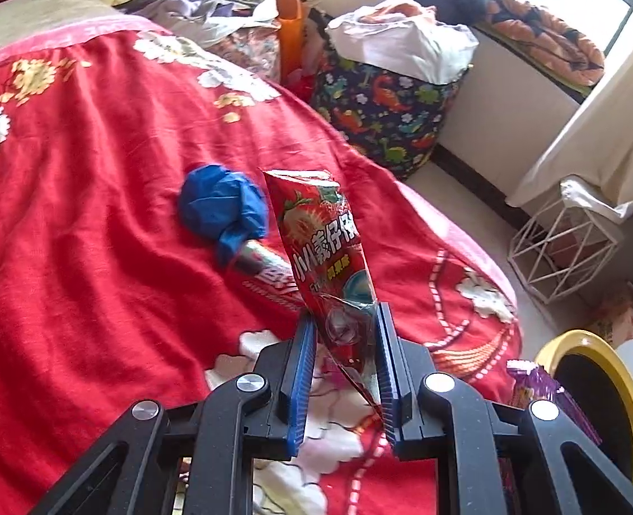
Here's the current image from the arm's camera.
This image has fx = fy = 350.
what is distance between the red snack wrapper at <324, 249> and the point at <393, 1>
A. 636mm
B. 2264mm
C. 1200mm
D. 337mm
C
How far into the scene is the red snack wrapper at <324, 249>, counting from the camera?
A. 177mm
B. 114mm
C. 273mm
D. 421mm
B
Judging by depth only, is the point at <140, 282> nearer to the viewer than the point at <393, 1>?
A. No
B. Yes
B
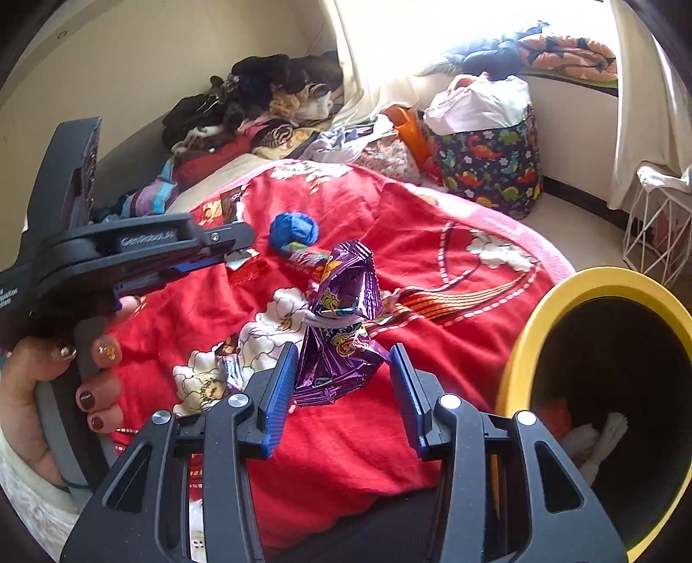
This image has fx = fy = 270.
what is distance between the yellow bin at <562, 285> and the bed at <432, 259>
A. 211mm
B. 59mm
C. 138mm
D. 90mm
C
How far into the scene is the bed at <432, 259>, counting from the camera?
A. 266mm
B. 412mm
A
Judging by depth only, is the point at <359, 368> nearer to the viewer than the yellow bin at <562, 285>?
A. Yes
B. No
A
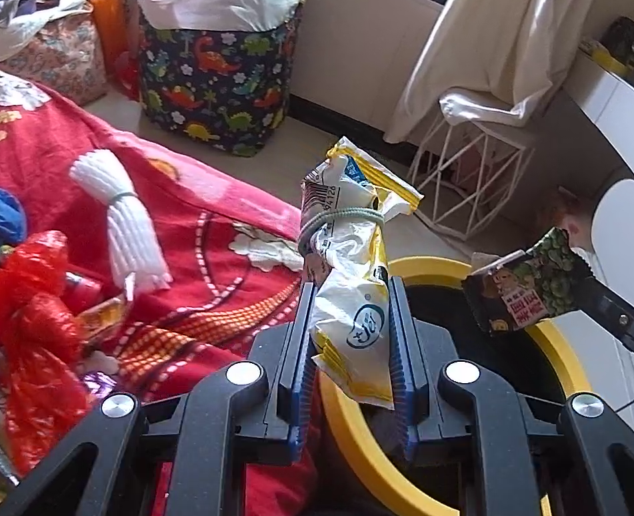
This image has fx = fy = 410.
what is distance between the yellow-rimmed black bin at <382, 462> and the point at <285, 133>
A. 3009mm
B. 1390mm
B
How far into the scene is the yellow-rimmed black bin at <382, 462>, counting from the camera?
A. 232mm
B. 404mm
A
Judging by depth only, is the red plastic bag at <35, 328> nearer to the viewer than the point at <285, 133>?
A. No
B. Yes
B
